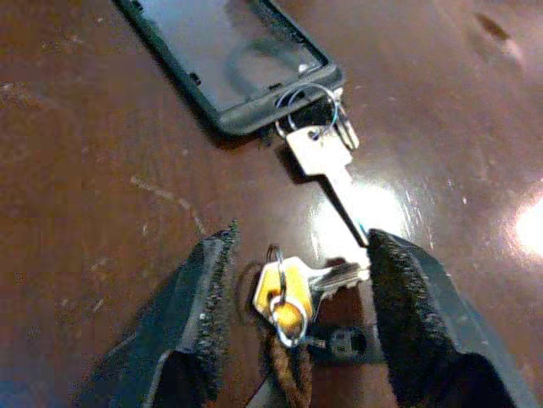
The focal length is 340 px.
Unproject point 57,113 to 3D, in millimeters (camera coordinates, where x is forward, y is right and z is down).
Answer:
(116, -73, -29)

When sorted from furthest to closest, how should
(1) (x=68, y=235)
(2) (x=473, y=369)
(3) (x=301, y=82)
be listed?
1. (3) (x=301, y=82)
2. (1) (x=68, y=235)
3. (2) (x=473, y=369)

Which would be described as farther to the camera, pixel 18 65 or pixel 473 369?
pixel 18 65

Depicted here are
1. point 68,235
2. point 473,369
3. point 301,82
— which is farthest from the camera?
point 301,82

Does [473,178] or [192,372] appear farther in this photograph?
[473,178]

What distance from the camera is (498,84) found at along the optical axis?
0.575ft

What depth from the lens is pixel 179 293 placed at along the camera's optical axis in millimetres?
74

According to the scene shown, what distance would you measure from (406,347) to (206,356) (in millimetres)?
43

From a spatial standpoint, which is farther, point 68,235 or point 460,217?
point 460,217

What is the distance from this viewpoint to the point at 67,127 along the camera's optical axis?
11.4 centimetres

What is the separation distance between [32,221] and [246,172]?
6.6 cm

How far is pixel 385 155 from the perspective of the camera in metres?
0.14

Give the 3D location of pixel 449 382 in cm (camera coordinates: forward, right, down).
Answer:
(6.7, 3.5, 3.6)

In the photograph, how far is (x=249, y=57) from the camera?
0.14 meters

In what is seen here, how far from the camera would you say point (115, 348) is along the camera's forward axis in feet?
0.29

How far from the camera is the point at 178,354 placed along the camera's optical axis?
0.201 feet

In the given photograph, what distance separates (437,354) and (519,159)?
12.9 cm

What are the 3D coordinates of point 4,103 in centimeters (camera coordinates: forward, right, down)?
(11.5, -8.9, -3.2)

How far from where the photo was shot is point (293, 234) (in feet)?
0.35

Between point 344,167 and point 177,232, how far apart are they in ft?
0.22

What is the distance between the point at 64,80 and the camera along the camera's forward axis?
122 millimetres

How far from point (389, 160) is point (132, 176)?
0.10 m

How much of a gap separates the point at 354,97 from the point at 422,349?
0.09 metres
